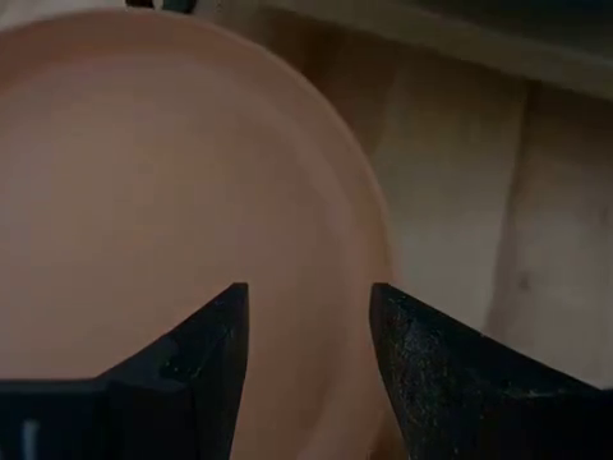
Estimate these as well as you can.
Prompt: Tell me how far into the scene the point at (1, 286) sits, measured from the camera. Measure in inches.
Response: 5.1 inches.

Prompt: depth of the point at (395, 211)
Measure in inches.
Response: 5.5 inches.

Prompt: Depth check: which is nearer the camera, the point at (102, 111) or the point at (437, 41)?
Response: The point at (437, 41).

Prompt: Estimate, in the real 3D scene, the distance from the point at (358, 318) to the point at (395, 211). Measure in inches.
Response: 1.5 inches.

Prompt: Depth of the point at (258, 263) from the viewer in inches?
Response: 5.3 inches.

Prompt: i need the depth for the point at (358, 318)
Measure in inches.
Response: 5.1 inches.

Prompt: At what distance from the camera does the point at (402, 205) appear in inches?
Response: 5.6 inches.

